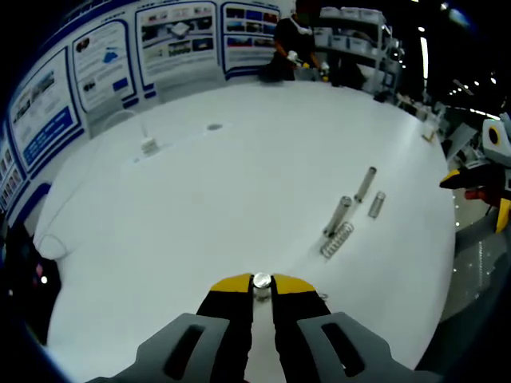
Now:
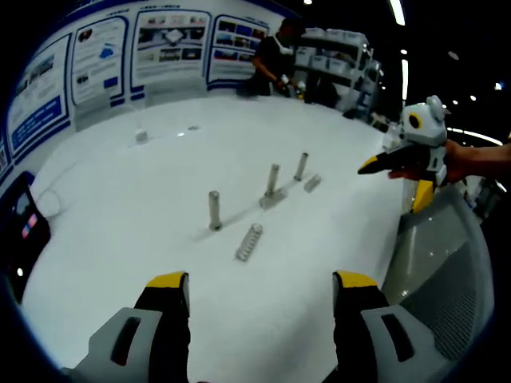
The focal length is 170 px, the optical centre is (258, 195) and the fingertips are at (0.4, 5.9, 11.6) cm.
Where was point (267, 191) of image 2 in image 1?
[327, 228]
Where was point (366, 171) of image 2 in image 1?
[445, 186]
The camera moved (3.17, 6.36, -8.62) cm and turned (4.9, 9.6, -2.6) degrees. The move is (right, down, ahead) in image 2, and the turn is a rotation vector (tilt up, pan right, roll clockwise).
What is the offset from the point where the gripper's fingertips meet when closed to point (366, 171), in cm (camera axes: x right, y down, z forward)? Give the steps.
Match in image 1: (445, 186)
Lens distortion: too large to triangulate
Depth by eye: about 25.9 cm
Right of the camera: about 19.4 cm
Down from the camera: about -4.2 cm
Offset = (right, down, depth) - fingertips = (19.4, -4.2, 25.9) - (0.4, 5.9, 11.6) = (19.0, -10.1, 14.3) cm
Is that point where the fingertips would close? no
